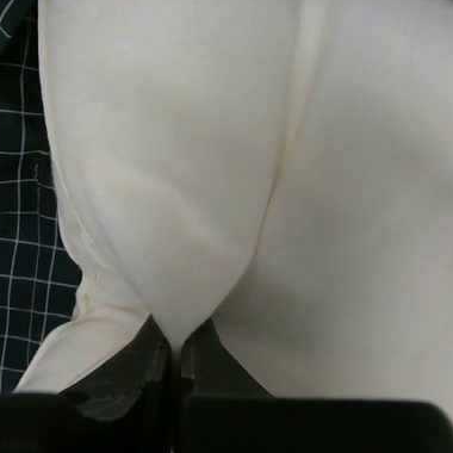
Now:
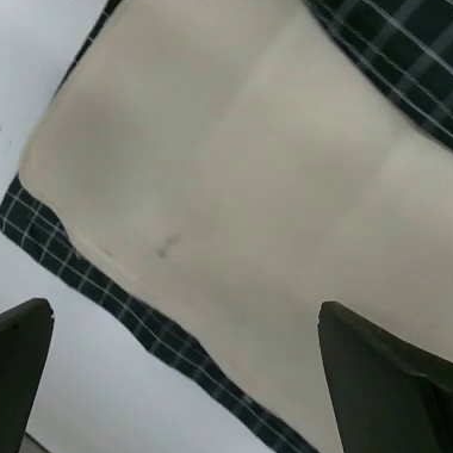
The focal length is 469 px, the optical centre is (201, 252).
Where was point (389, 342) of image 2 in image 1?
on the gripper
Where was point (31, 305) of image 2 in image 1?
on the gripper
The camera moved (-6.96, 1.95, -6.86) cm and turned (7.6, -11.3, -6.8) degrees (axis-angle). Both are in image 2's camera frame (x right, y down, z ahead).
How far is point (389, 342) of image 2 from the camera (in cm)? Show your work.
In image 1: it moves with the camera, so can't triangulate
Depth ≈ 10.5 cm
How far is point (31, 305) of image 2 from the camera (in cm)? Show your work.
In image 1: it moves with the camera, so can't triangulate
Depth ≈ 13.7 cm
